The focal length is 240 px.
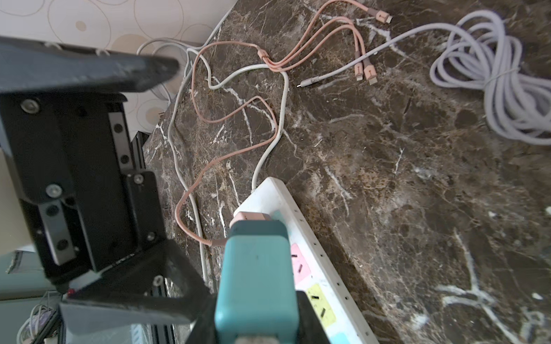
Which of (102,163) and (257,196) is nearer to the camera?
(102,163)

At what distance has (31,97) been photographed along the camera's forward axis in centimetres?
10.2

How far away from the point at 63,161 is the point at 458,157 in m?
0.291

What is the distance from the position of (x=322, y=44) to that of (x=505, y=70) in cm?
20.0

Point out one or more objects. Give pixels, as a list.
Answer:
- lilac coiled cable (510, 98)
- pink plug (249, 216)

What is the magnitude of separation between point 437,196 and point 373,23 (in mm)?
210

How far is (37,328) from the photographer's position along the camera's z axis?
2.756 ft

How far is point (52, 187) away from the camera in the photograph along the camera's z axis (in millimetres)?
110

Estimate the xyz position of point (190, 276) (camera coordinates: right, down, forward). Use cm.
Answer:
(-4.8, 5.5, 12.8)

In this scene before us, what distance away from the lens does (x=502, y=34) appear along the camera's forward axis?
0.219 metres

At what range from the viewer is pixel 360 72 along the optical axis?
11.37 inches

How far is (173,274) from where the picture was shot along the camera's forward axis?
0.136m

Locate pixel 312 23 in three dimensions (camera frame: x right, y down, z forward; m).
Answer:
(0.054, -0.209, 0.355)

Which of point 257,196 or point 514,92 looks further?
point 257,196

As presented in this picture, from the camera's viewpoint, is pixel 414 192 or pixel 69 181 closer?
pixel 69 181

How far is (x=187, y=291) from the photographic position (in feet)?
0.385

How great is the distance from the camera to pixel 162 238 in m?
0.164

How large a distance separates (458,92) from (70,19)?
658 mm
